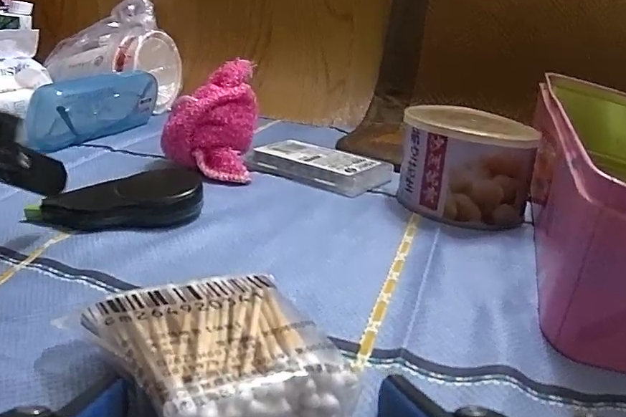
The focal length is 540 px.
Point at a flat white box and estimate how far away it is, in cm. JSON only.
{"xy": [322, 164], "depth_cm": 34.1}
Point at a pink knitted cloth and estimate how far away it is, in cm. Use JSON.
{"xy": [218, 132], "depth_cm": 33.3}
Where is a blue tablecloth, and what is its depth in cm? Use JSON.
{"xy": [444, 300], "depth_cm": 21.6}
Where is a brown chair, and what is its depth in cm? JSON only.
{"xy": [551, 28], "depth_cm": 41.7}
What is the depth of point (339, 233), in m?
0.273
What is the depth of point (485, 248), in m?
0.259
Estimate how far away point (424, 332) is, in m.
0.197
